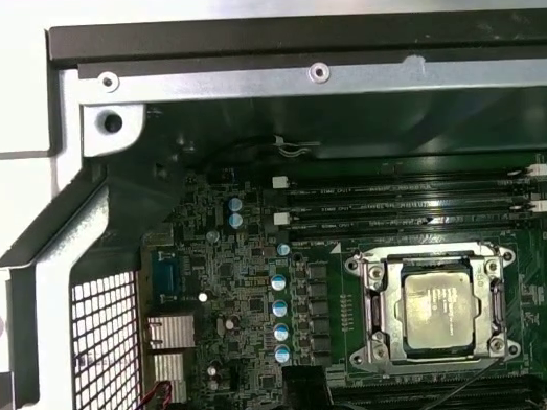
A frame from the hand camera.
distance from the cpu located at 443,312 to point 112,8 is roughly 8.7 in
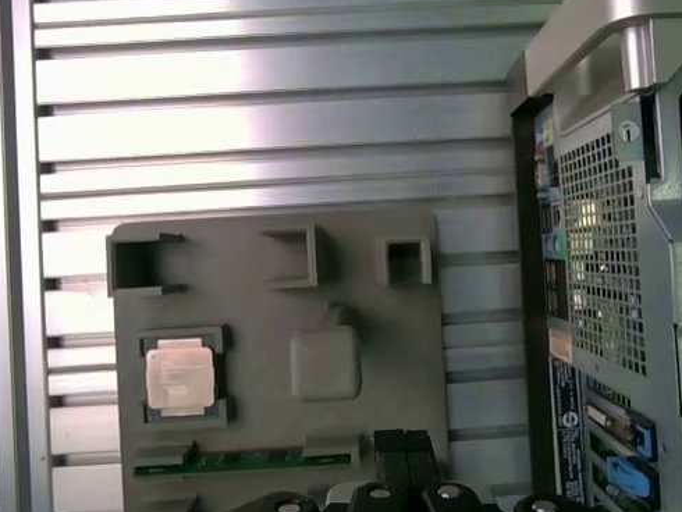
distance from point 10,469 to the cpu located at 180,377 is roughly 5.5 in
